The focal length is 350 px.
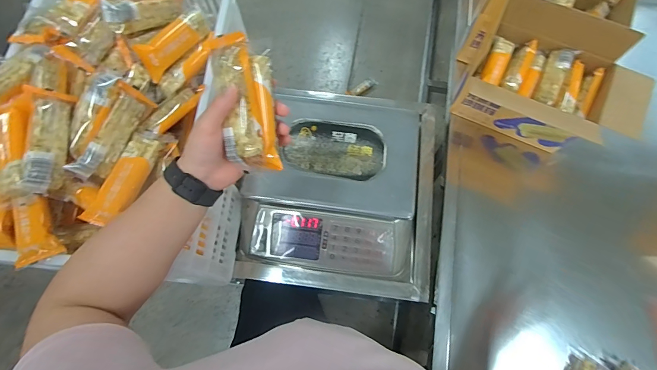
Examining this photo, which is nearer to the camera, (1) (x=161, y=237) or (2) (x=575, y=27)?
(1) (x=161, y=237)

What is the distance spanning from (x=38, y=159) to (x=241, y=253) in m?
0.386

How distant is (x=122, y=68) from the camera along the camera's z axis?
0.455 metres

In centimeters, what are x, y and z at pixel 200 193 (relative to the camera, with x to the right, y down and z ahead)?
(-13.2, 0.8, 35.9)

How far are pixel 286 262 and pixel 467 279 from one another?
33.0cm

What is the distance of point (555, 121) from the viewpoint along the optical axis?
59.1 cm

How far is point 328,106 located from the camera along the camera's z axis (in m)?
0.698

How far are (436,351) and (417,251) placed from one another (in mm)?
175

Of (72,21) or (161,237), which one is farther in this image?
(72,21)

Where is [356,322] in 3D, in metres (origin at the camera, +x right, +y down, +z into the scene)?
(0.088, 0.438, 1.117)

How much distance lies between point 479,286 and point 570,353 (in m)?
0.178

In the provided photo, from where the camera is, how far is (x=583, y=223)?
86.4 cm

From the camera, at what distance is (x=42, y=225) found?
0.407 m

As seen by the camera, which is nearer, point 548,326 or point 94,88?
point 94,88

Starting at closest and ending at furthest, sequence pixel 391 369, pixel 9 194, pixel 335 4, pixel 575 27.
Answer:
1. pixel 391 369
2. pixel 9 194
3. pixel 575 27
4. pixel 335 4

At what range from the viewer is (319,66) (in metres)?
1.479

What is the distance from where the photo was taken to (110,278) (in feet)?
1.154

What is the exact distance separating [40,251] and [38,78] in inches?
8.44

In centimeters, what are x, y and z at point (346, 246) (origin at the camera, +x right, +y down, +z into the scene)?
(3.4, 11.6, 66.1)

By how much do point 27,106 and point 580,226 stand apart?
1097mm

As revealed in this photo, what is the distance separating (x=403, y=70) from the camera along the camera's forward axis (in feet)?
4.614

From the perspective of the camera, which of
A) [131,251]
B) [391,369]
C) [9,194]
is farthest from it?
[9,194]

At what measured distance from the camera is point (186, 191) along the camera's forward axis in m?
0.354
